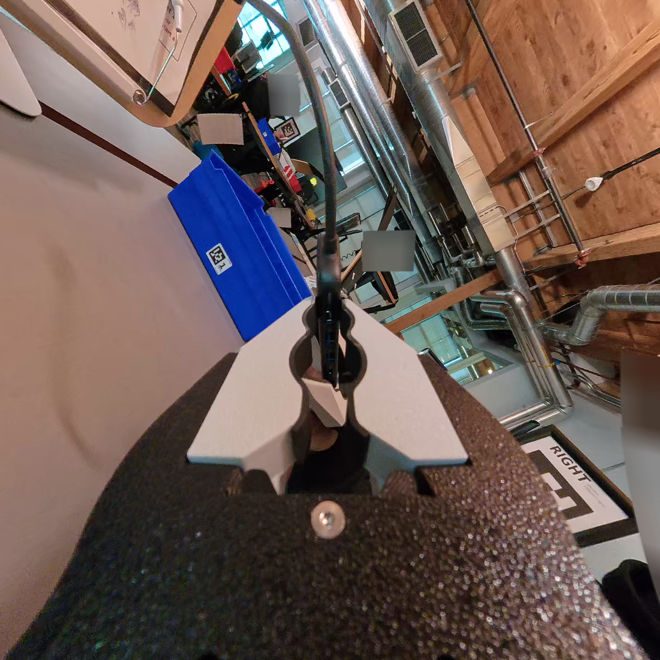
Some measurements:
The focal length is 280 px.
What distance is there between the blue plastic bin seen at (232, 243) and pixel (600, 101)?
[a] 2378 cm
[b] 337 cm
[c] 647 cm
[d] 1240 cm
b
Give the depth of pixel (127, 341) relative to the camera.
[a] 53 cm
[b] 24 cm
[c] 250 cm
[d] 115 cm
b
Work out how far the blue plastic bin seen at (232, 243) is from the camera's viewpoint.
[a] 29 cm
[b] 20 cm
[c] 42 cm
c
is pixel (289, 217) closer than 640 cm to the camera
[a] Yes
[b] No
a
